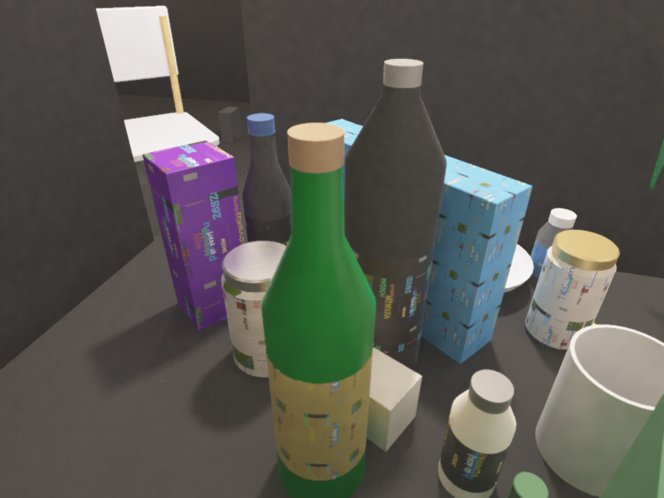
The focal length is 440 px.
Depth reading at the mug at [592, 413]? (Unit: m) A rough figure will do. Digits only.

0.34

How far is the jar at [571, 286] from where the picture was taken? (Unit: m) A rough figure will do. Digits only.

0.46

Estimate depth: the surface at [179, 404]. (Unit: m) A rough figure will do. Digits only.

0.45

